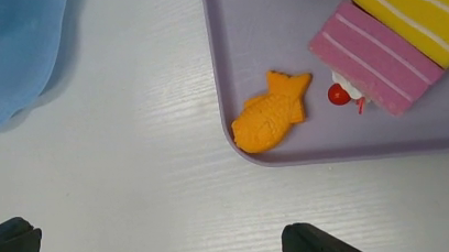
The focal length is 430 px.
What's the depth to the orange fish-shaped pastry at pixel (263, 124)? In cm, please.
28.2 centimetres.
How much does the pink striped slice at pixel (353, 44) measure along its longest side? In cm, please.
6.4 centimetres.
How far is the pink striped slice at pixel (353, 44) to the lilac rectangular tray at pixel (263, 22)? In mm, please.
69 millimetres.
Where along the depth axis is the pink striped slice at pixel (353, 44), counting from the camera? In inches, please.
9.3 inches.
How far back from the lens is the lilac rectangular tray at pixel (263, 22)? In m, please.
0.285 metres.
